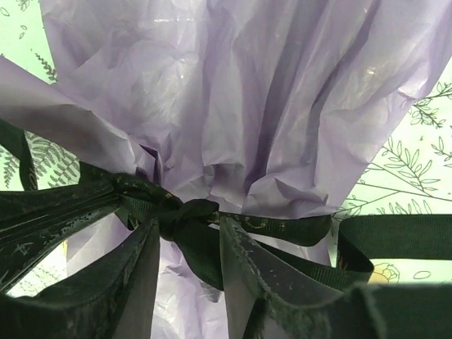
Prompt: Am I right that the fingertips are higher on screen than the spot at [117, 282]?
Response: Yes.

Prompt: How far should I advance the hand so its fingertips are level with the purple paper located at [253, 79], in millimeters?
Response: 48

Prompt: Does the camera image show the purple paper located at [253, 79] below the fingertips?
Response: No.

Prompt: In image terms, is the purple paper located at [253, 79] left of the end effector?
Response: No.

